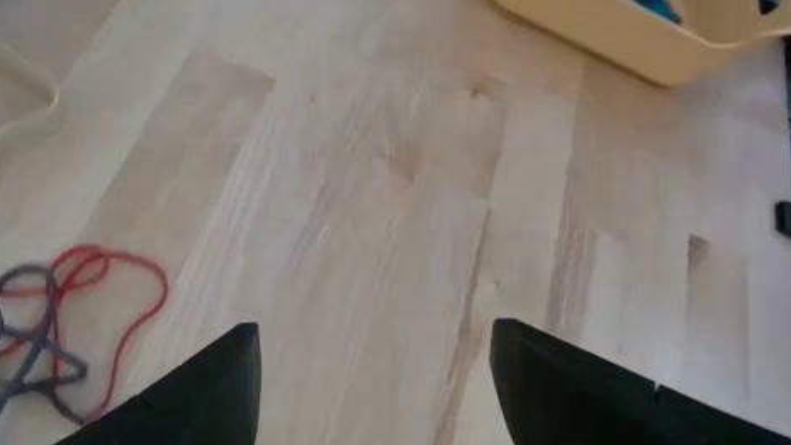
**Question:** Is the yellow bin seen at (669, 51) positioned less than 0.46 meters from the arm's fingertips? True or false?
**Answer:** true

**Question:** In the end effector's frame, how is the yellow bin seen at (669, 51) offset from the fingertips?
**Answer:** right: 0.222 meters, up: 0.050 meters, forward: 0.290 meters

